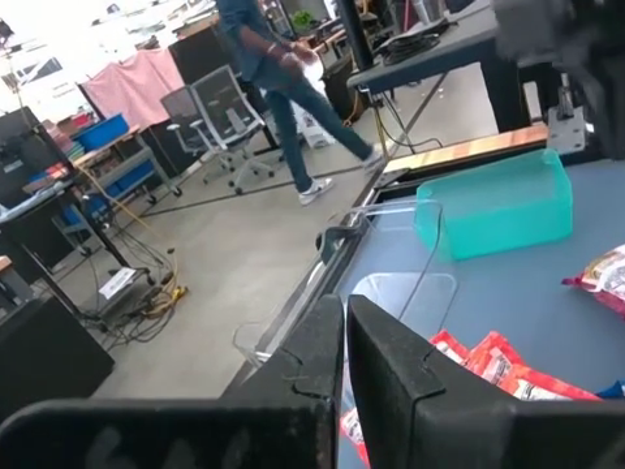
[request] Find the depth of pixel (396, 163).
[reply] 0.91 metres
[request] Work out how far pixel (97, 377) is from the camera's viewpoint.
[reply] 2.38 metres
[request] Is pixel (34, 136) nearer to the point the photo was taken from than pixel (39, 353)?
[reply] nope
